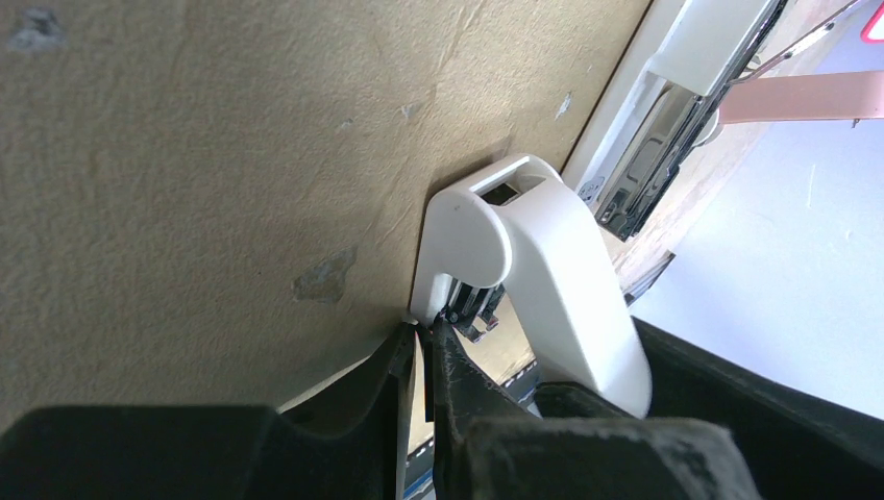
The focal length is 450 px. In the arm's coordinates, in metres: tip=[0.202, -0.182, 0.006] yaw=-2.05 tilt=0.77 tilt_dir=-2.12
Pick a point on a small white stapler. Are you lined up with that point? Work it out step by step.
Small white stapler: at (511, 229)
Where the gripper would land, going straight down: (414, 319)
Error right in the picture ≈ 0.008 m
Error up in the picture ≈ 0.058 m
Picture right, in the arm's axes = (cos(yaw), sin(yaw)) = (cos(-2.05), sin(-2.05)) = (-0.461, -0.887)
Picture up, in the arm's axes = (-sin(yaw), cos(yaw)) = (0.887, -0.461)
Move = error right × picture right + error up × picture up = 0.008 × (-0.461, -0.887) + 0.058 × (0.887, -0.461) = (0.048, -0.034) m
Target = tip + move = (0.202, -0.182) + (0.048, -0.034) = (0.250, -0.216) m
Length of the move = √(0.048² + (-0.034)²) = 0.059 m
Lined up (within 0.02 m)? 0.059 ≥ 0.02, so no
